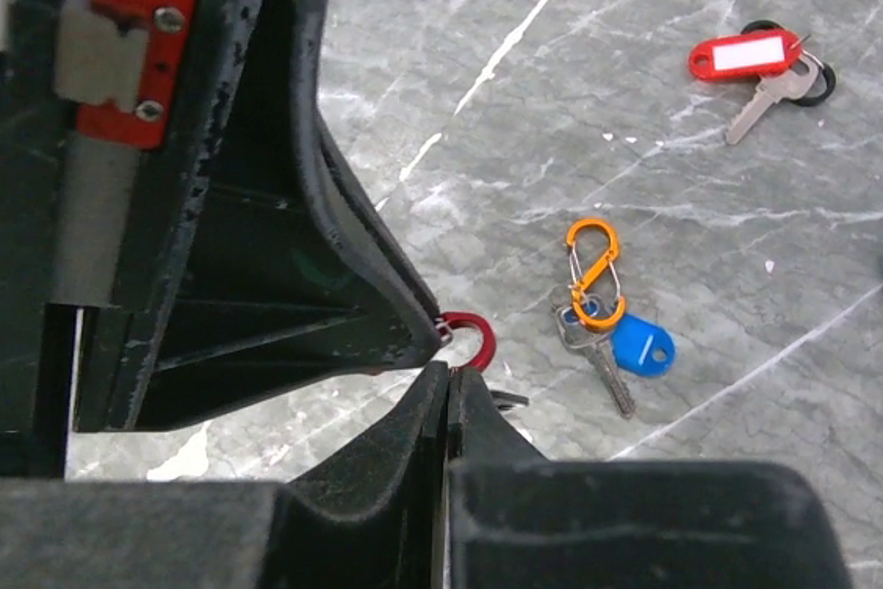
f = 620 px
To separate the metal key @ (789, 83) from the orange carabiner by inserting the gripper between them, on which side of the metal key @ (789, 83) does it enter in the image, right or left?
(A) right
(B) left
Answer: (B) left
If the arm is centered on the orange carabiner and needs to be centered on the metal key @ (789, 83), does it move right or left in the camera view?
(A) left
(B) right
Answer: (B) right
